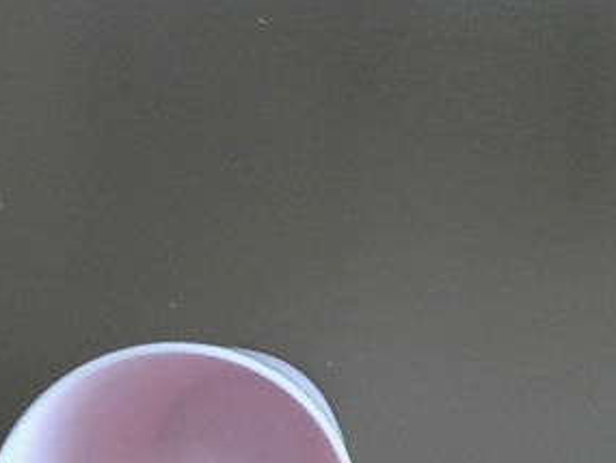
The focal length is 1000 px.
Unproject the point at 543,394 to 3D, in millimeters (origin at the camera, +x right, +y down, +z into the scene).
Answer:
(67, 47, 279)

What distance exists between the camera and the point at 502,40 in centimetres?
28.2

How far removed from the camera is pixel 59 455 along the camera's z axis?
229mm

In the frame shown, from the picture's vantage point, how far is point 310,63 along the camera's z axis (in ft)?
0.942

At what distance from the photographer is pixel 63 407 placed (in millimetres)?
215

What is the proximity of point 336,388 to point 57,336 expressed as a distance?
8.0cm

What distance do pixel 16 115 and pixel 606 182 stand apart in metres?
0.169

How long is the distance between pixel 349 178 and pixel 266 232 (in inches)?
1.10

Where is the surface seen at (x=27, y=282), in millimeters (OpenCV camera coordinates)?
(-78, 14, 293)

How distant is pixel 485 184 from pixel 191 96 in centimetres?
8.7

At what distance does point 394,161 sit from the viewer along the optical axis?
0.933 ft

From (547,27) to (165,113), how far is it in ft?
0.368

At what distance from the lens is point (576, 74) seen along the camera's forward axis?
280 millimetres

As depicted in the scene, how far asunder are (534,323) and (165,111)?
12.1 cm

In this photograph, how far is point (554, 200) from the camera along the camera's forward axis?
280 millimetres

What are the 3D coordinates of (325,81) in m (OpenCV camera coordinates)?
(0.005, -0.043, 0.287)

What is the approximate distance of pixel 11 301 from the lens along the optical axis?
29.3 cm

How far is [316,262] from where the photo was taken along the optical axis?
0.938 ft
